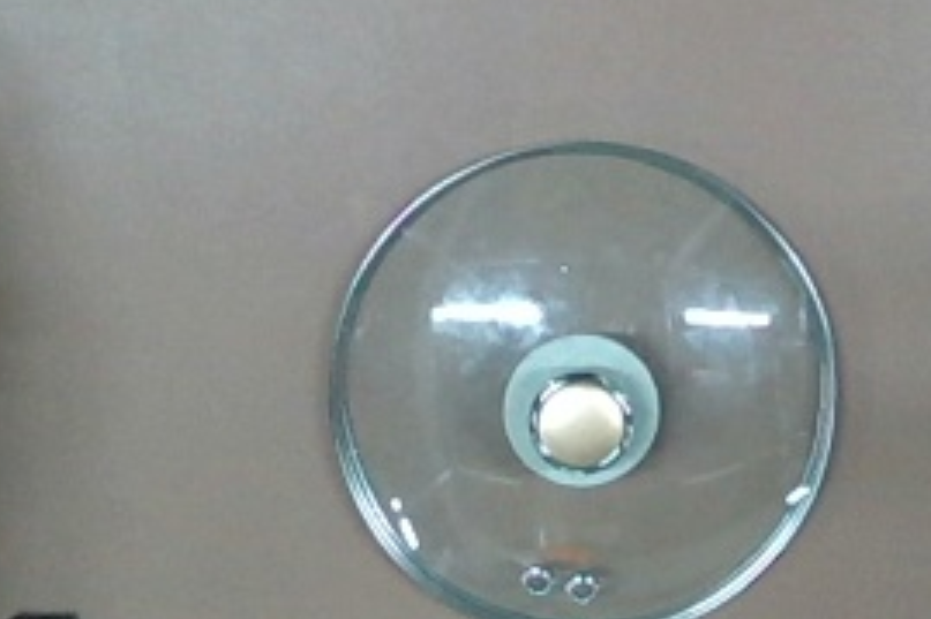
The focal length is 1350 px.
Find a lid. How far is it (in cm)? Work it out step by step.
Pixel: (590, 361)
Opposite edges: (333, 390), (832, 390)
Apparent size = 832 - 333 = 499 px
Actual size ≈ 23.9 cm
Distance from the camera = focal length * actual size / apparent size = 1350 * 23.9 / 499 = 64.7 cm
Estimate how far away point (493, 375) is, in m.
0.644
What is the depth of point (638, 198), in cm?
63.9
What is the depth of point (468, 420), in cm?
64.6
